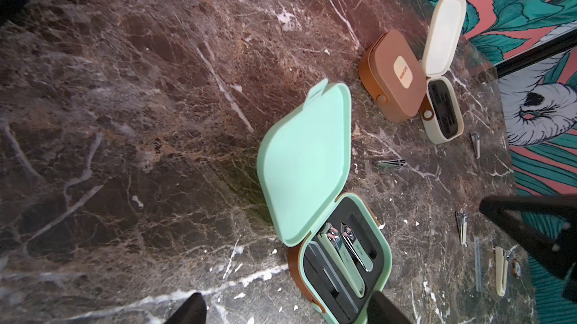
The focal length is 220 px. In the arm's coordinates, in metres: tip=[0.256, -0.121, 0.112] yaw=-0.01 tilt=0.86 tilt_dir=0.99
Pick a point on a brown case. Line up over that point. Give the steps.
Brown case: at (396, 90)
Spot straight below the gripper: (220, 270)
Gap right in the picture ≈ 0.219 m
Gap up in the picture ≈ 0.205 m
Picture right, in the arm's axes = (cos(yaw), sin(yaw)) = (cos(-0.01), sin(-0.01)) = (1.000, -0.010)
Picture up, in the arm's axes = (-sin(yaw), cos(yaw)) = (0.010, 1.000)
Move = gap right · picture right + gap up · picture up = 0.219 · (1.000, -0.010) + 0.205 · (0.010, 1.000) = (0.221, 0.203) m
New position = tip + move = (0.256, -0.121) + (0.221, 0.203) = (0.477, 0.082) m
Length of the move = √(0.221² + 0.203²) = 0.300 m
Lined up before moving (within 0.02 m)? 0.300 ≥ 0.02, so no
